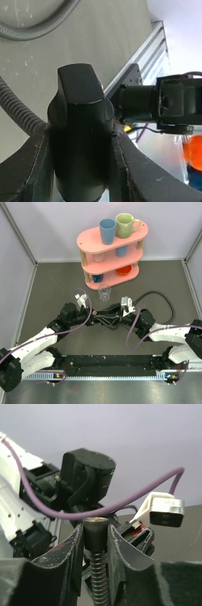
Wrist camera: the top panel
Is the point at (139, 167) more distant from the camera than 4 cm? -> Yep.
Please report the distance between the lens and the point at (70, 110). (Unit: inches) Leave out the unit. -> 4.2
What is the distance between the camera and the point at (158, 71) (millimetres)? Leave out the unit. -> 762
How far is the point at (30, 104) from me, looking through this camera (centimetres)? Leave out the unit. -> 36.0
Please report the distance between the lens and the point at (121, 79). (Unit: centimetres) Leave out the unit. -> 56.7
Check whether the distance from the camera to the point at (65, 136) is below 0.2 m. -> Yep.
